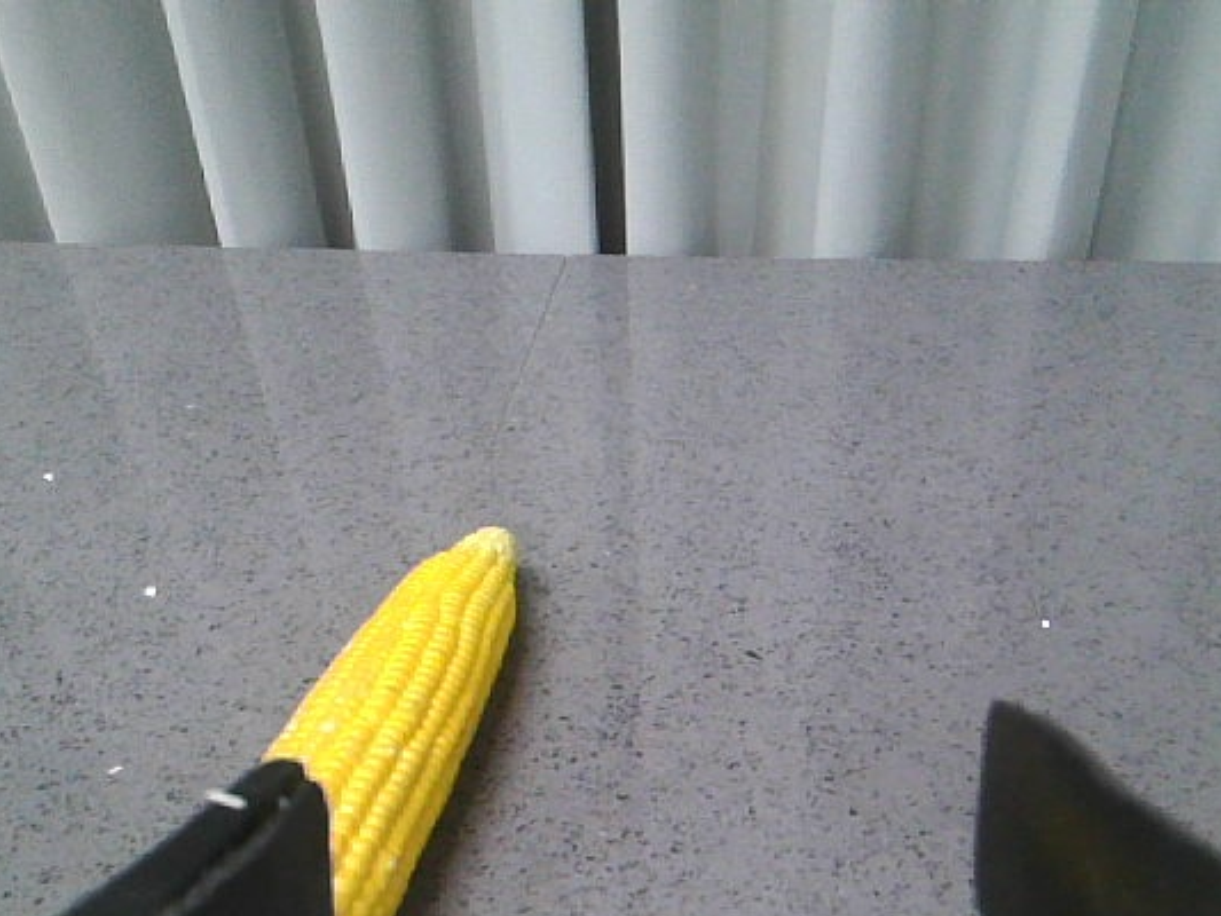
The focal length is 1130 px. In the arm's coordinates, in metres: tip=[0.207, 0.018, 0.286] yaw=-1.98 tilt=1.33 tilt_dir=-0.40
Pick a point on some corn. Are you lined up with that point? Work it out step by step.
Corn: pixel (383, 727)
Going straight down, the gripper lands: below the picture
Offset right in the picture ~ -0.083 m
Offset up in the picture ~ 0.149 m
Picture right, in the arm's axes = (cos(yaw), sin(yaw)) = (cos(-1.98), sin(-1.98)) = (-0.398, -0.917)
Picture up, in the arm's axes = (-sin(yaw), cos(yaw)) = (0.917, -0.398)
Move = offset right * picture right + offset up * picture up = -0.083 * (-0.398, -0.917) + 0.149 * (0.917, -0.398) = (0.170, 0.017) m
Goal = tip + move = (0.207, 0.018) + (0.170, 0.017) = (0.377, 0.035) m
Length of the move = sqrt(0.170**2 + 0.017**2) = 0.171 m
Lined up (within 0.02 m)? 0.171 >= 0.02, so no
